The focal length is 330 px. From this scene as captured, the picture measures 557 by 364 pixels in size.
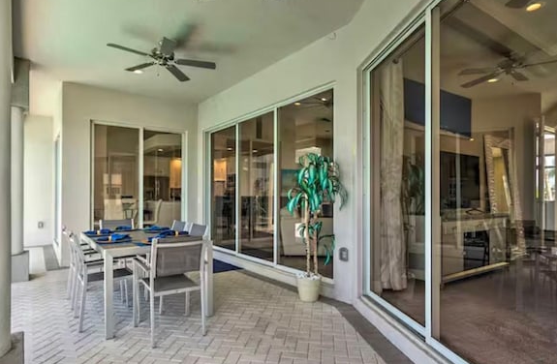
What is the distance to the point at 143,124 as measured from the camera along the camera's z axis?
660 cm

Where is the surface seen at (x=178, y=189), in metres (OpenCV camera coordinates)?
(-2.16, 0.16, 7.10)

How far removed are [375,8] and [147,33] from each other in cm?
262

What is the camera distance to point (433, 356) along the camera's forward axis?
2.21 m

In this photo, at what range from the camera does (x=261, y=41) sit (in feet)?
13.8

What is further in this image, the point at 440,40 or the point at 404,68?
the point at 404,68

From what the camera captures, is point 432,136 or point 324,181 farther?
point 324,181

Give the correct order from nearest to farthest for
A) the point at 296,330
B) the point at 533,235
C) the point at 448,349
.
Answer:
the point at 448,349
the point at 296,330
the point at 533,235

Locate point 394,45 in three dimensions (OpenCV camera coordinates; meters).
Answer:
(1.06, -1.25, 3.04)

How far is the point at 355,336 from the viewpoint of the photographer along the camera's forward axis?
9.32 feet

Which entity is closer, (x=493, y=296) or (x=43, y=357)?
(x=43, y=357)

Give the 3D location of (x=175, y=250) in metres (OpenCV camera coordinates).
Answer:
(-0.88, 0.59, 2.80)

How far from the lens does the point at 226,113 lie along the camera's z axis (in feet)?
20.5

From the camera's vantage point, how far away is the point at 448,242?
3.50 metres

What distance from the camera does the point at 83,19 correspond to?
143 inches

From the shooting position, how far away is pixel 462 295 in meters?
3.80

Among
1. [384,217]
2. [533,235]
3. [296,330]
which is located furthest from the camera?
[533,235]

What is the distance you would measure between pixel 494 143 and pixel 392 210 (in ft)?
11.8

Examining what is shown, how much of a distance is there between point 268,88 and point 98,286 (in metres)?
3.56

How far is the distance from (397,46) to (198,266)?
2.72 metres

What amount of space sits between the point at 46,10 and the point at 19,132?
233 centimetres

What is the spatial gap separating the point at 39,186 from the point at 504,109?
9.81 m

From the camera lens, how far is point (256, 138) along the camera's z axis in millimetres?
5735
